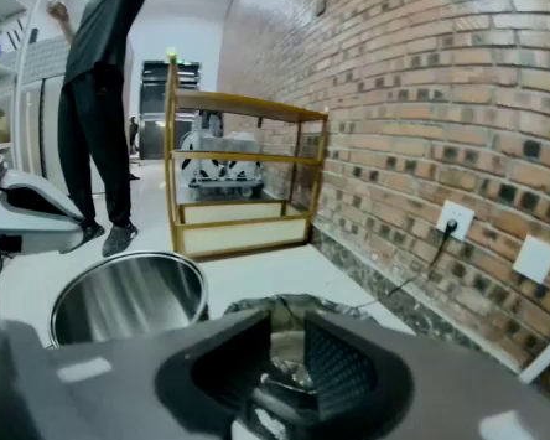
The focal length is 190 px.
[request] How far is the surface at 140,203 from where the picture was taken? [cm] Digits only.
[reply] 144.2
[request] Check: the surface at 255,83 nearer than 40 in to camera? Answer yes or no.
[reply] No
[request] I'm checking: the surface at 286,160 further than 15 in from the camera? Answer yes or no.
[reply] Yes
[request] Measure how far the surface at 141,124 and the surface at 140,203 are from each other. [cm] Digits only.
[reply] 470.7
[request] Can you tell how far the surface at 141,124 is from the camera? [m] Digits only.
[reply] 4.396
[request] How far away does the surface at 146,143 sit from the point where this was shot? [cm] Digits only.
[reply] 460.4
